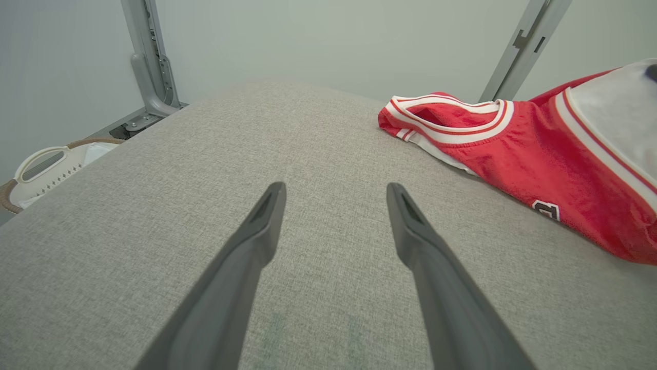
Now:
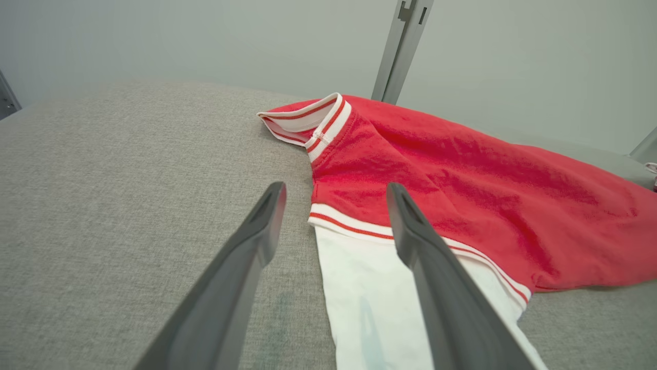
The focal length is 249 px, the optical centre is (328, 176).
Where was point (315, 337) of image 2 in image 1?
hidden
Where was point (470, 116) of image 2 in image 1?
hidden
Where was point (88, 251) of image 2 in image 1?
[294, 197]
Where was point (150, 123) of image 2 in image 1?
[311, 117]
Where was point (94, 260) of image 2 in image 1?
[299, 203]
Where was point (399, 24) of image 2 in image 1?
[513, 50]
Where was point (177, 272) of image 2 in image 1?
[353, 222]
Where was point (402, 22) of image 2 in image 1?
[516, 49]
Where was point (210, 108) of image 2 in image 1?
[350, 111]
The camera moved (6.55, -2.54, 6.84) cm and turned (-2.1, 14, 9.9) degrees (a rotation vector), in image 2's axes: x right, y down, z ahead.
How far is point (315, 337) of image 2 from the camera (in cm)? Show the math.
In image 1: hidden, so can't triangulate
Depth by eye ≈ 13.5 cm
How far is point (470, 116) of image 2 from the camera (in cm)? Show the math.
In image 1: hidden, so can't triangulate
Depth by eye ≈ 73.2 cm
